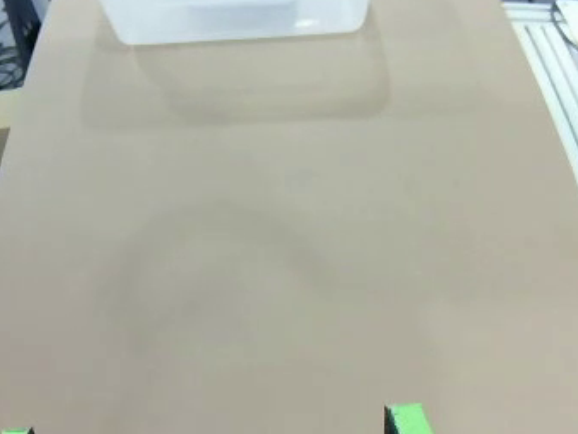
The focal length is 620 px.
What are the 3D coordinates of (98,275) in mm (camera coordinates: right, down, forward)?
(-170, 52, 539)

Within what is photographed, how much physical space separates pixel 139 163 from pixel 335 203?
0.652 ft

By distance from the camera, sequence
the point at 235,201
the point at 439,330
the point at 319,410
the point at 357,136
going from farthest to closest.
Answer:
the point at 357,136 > the point at 235,201 > the point at 439,330 > the point at 319,410

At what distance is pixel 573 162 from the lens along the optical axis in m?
0.78

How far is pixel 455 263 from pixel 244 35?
1.167ft

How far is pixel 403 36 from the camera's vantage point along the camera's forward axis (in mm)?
711

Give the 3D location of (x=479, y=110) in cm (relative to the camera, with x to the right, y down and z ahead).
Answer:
(20.6, -11.5, 64.5)

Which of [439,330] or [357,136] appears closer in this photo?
[439,330]

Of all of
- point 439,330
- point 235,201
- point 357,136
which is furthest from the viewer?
point 357,136

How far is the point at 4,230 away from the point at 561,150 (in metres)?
0.58

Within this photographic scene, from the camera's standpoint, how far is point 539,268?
53.7cm

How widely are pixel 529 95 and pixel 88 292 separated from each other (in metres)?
0.51

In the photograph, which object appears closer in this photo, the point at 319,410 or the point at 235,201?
the point at 319,410

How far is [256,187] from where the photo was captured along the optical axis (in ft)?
1.94

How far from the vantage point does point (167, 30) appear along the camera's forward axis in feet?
2.25

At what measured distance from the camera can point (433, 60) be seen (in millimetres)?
689

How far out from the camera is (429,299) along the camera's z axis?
1.713 feet

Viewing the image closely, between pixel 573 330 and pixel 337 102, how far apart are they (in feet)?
1.08

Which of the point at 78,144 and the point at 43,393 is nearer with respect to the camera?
the point at 43,393

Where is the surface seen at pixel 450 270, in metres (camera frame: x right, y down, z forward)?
(0.143, 0.045, 0.537)

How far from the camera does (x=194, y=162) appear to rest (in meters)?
0.61

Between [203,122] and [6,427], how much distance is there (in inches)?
14.13

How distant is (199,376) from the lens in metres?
0.48
